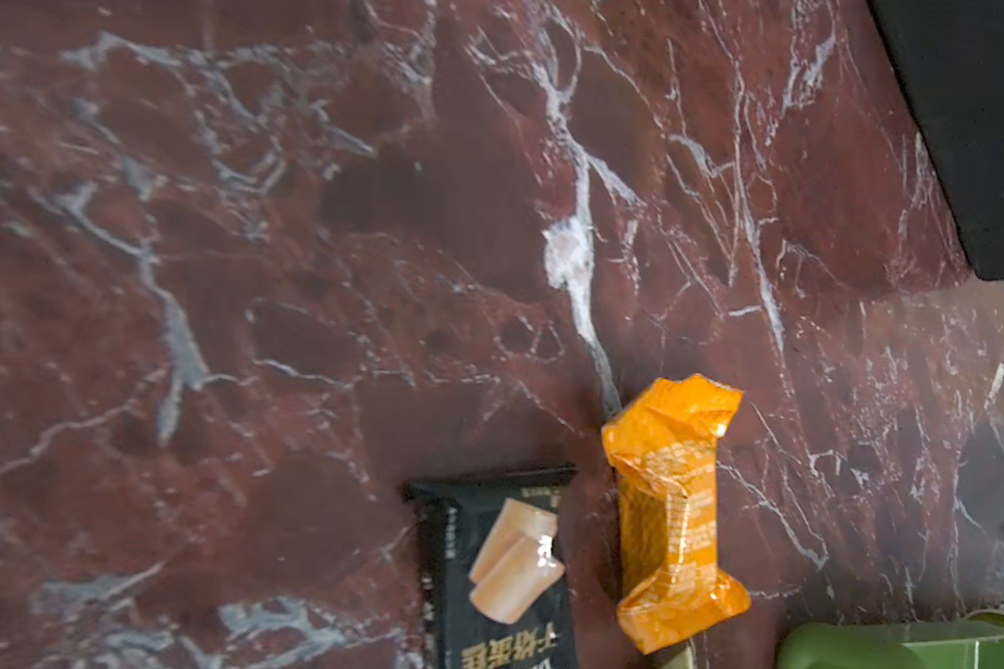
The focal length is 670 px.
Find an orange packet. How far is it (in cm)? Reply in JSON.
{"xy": [671, 513], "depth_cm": 22.2}
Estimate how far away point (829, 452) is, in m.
0.328
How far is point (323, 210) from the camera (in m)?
0.175
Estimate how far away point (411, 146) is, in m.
0.192
